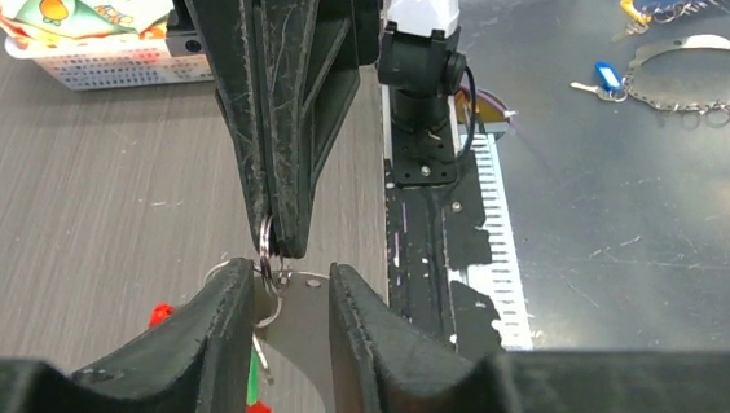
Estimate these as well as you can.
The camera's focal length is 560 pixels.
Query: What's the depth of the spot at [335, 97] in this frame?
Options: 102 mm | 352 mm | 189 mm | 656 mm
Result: 189 mm
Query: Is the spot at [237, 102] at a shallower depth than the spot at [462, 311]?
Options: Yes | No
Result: Yes
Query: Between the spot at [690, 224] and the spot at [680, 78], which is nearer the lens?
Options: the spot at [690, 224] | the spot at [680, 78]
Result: the spot at [690, 224]
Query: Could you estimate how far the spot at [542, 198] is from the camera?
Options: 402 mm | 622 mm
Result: 622 mm
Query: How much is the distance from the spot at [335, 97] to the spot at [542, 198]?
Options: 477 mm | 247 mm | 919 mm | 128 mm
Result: 477 mm
